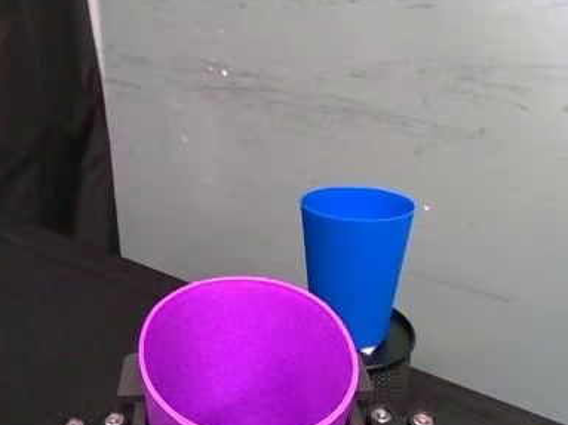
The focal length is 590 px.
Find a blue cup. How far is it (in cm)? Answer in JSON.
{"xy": [356, 227], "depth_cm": 30.2}
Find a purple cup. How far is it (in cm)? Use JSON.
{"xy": [248, 360], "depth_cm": 16.8}
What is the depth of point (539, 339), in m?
0.663
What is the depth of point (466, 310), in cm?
71.4
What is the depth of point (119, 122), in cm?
107.8
